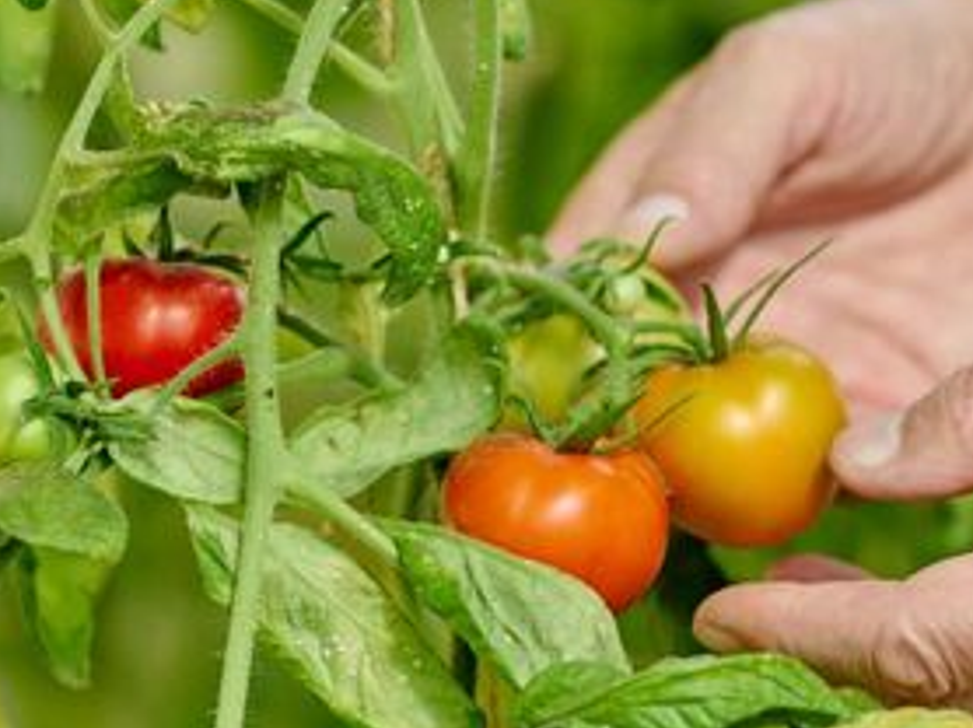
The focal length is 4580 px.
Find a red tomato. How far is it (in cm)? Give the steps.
Position in the image: (565, 509)
Edge pixels: (453, 470), (663, 544)
Span in the image = √((663 - 453)² + (544 - 470)²) = 223 px
True span ≈ 4.7 cm
Distance from the camera = focal length × true span / span in the image = 4580 × 4.7 / 223 = 96.5 cm
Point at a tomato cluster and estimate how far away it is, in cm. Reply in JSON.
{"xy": [512, 477], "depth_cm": 95.6}
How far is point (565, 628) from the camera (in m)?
0.901
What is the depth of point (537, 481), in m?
0.957
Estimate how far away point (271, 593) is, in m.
0.892
